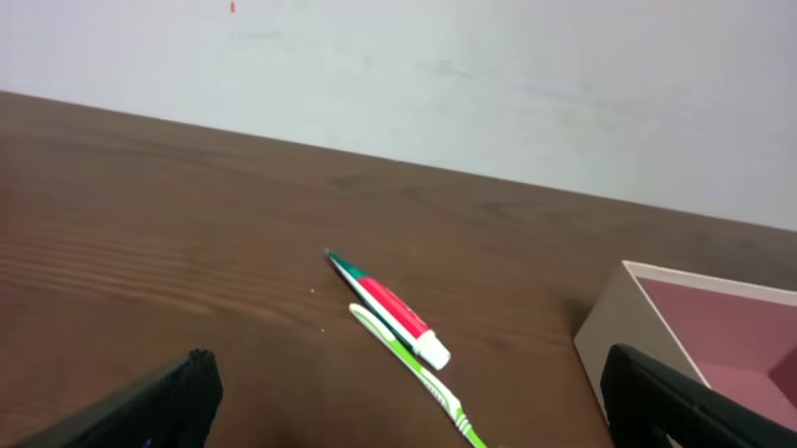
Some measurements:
> Does a band rising from the image's bottom edge touch the green toothbrush at x=450, y=403 before it touches the toothpaste at x=386, y=305?
yes
> If y increases upward from the bottom of the image, is the y of the toothpaste at x=386, y=305 minus the y of the green toothbrush at x=450, y=403 negative or positive?
positive
